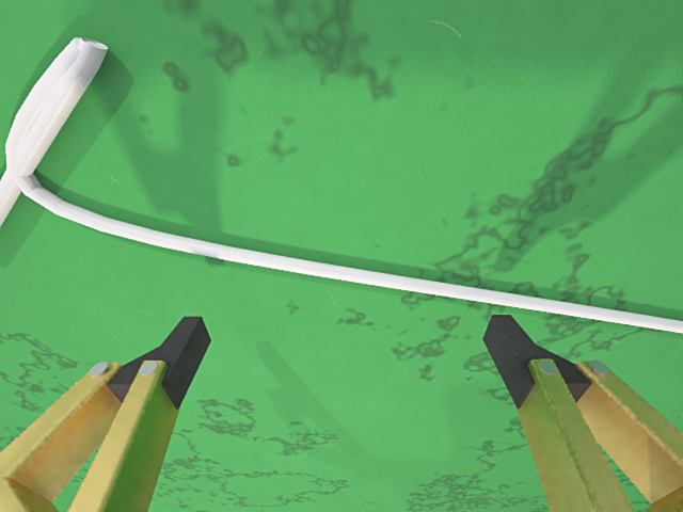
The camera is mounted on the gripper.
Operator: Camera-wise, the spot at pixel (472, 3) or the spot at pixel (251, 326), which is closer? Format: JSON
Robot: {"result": "spot at pixel (472, 3)"}
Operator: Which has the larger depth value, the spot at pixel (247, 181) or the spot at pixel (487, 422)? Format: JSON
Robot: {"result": "spot at pixel (487, 422)"}
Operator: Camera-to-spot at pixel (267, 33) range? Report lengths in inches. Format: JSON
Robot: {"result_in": 2.9}
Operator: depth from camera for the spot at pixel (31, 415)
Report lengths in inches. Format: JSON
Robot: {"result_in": 7.9}
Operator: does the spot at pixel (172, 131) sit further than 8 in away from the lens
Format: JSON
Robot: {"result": false}
